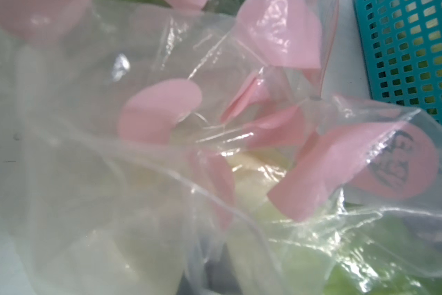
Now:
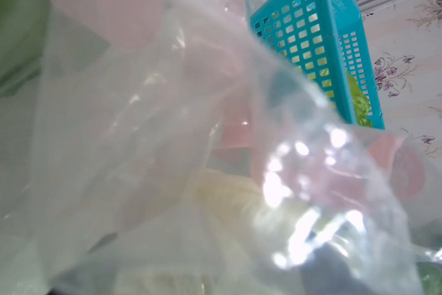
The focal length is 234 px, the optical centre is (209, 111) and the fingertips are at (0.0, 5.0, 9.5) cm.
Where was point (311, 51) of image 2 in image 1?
[439, 22]
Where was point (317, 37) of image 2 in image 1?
out of view
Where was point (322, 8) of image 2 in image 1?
out of view
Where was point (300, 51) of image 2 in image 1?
[423, 21]
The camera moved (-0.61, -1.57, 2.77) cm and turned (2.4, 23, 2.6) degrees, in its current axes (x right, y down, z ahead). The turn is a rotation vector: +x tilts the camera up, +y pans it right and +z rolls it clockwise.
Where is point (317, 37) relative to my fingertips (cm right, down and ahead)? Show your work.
Same point in image 1: out of view, so can't triangulate
Depth ≈ 25.7 cm
Right of the camera ≈ 11.8 cm
Down from the camera ≈ -7.7 cm
Offset = (right, down, depth) − fingertips = (11.8, -7.7, 25.7) − (0.0, 5.0, 9.5) = (11.8, -12.7, 16.2) cm
Would closing now pinch that exact spot? no
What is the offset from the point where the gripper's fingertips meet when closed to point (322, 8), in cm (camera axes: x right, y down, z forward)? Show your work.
Same point in image 1: out of view, so can't triangulate
Depth ≈ 24.4 cm
Right of the camera ≈ 11.7 cm
Down from the camera ≈ -10.1 cm
Offset = (right, down, depth) − fingertips = (11.7, -10.1, 24.4) − (0.0, 5.0, 9.5) = (11.7, -15.1, 14.9) cm
Would closing now pinch that exact spot? no
